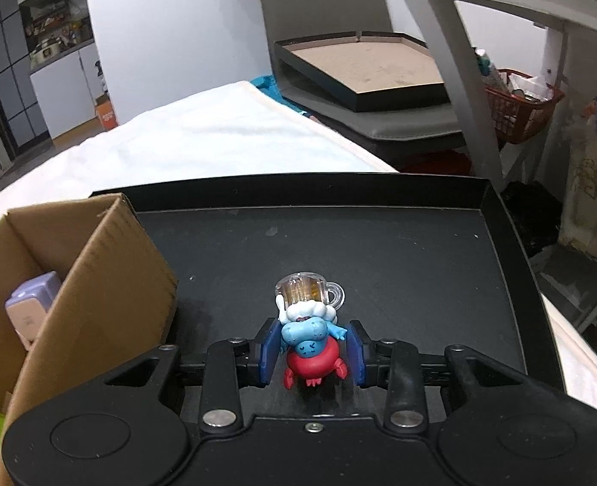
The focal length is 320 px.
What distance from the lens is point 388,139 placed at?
0.441 m

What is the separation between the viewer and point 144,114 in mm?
608

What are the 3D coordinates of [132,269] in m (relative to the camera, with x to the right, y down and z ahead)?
(-0.091, 0.014, 0.159)

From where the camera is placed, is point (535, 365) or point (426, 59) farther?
point (426, 59)

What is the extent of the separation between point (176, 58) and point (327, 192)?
4.776 feet

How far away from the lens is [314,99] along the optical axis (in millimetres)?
588

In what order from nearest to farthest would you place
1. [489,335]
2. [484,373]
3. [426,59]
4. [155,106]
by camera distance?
[484,373] < [489,335] < [426,59] < [155,106]

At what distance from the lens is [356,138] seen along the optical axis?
46.7cm

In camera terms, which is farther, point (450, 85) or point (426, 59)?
point (426, 59)

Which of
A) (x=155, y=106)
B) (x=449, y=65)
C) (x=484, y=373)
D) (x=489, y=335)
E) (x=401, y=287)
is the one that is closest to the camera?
(x=484, y=373)

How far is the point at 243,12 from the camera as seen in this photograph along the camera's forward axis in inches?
50.05

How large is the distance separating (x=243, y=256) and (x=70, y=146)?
8.275 ft

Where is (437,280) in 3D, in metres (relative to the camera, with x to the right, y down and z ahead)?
(0.100, 0.027, 0.215)

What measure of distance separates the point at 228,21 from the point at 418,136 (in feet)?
4.416

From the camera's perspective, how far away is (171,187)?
0.967ft

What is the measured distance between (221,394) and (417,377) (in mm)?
48

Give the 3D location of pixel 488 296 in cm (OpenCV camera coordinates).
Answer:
(13.6, 3.8, 19.8)

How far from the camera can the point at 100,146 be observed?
527 millimetres

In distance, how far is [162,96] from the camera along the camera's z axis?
1363 millimetres

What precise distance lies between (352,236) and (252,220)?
9.0 cm

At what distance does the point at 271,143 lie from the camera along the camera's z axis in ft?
1.315

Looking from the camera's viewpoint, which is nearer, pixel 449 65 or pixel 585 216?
pixel 449 65

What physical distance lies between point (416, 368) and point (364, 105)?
0.493 m
